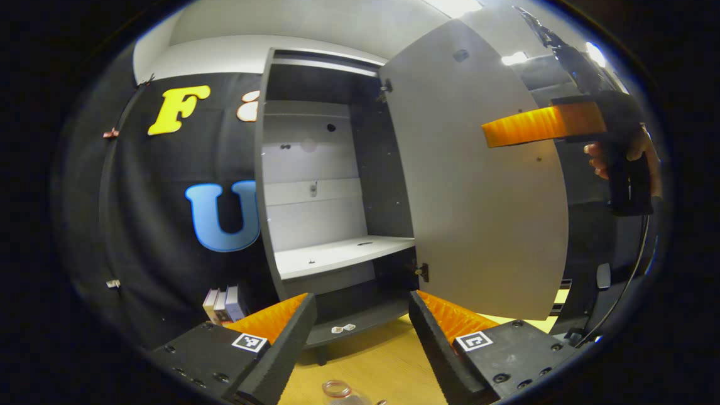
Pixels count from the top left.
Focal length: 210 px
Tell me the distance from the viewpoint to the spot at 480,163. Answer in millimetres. The camera is 315 millimetres from the spot at 480,163.
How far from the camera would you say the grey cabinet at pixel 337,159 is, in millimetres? 708 millimetres or so.
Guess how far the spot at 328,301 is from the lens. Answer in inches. The depth is 21.8 inches.
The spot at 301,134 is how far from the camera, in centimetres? 65.5 centimetres.
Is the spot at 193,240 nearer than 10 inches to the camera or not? no
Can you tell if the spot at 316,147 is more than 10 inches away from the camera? yes
